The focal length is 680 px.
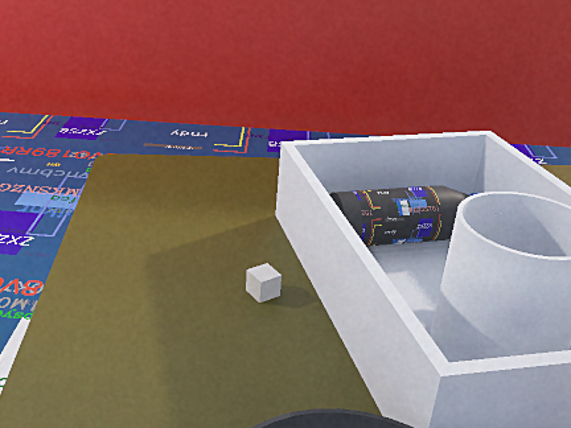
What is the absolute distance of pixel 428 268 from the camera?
0.58 metres

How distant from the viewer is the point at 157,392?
0.43 metres

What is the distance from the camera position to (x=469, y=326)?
452 millimetres

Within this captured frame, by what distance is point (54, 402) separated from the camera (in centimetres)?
41.1

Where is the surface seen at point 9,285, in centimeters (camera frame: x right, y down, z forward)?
(-21.6, 5.7, 51.0)

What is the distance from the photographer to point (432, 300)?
0.54m

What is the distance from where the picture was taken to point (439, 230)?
59.1 cm

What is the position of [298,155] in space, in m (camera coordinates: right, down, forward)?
(0.010, -0.050, 0.582)

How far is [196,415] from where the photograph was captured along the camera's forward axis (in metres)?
0.41

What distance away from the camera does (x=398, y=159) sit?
638mm

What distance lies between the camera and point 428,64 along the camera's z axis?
908 mm
